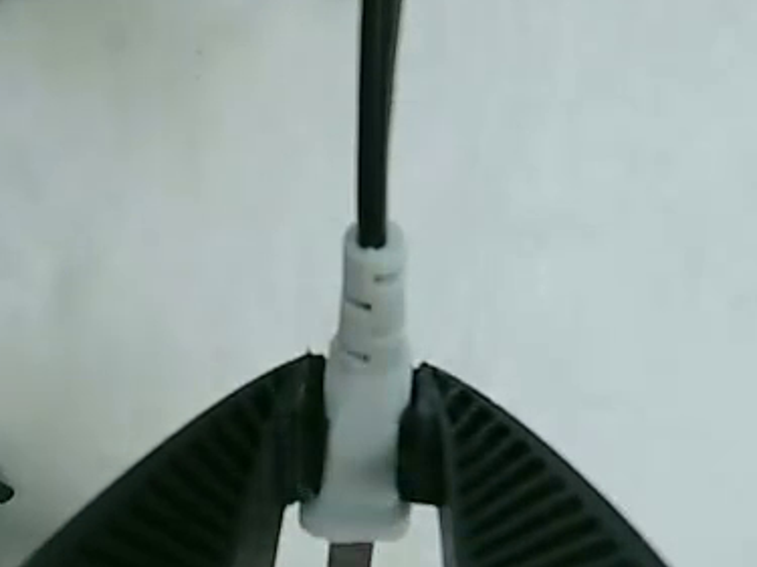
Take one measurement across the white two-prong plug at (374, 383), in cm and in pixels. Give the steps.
Real span ≈ 1.2 cm
Endpoints: (323, 382), (410, 384)
Apparent span = √((410 - 323)² + (384 - 382)²) = 87 px
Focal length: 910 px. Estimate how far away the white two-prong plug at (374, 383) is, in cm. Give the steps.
Depth = focal length · real span / apparent span = 910 · 1.2 / 87 = 12.6 cm
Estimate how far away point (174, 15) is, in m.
0.196
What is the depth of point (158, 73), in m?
0.201
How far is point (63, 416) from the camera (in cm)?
23.5
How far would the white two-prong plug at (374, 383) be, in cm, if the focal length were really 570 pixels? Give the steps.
Depth = focal length · real span / apparent span = 570 · 1.2 / 87 = 7.9 cm
